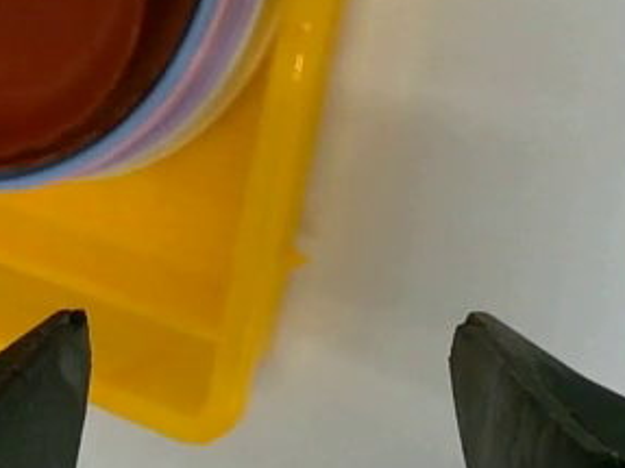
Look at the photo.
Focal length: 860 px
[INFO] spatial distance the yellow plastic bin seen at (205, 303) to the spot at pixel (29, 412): 241 mm
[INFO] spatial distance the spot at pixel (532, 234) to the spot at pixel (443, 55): 71 mm
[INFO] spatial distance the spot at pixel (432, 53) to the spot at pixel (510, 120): 37 mm
